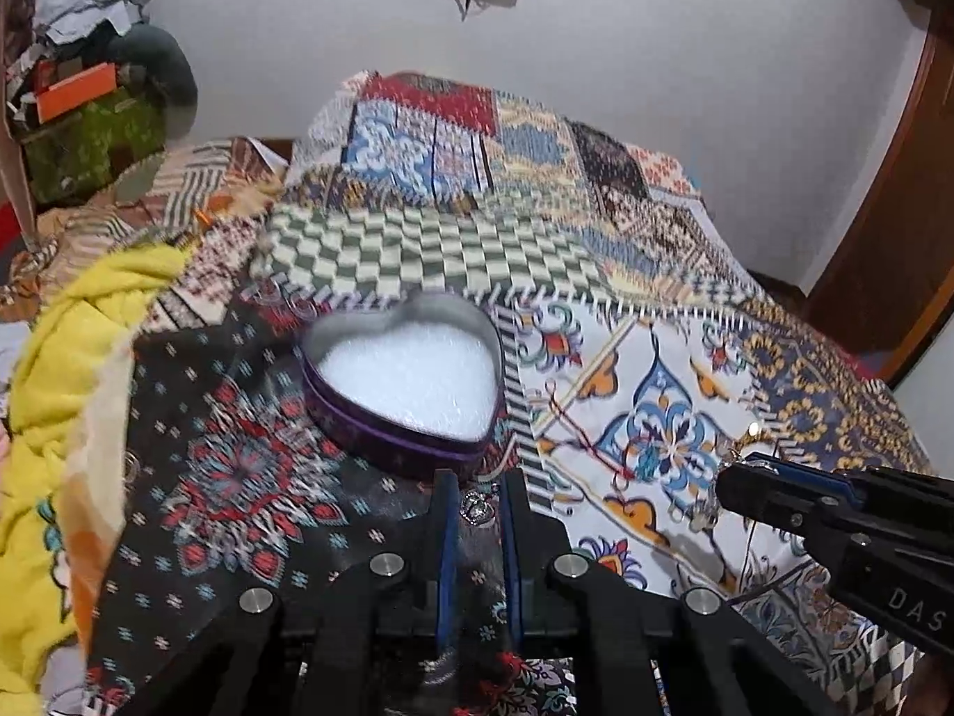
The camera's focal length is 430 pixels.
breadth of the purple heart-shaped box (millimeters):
90
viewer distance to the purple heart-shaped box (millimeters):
174
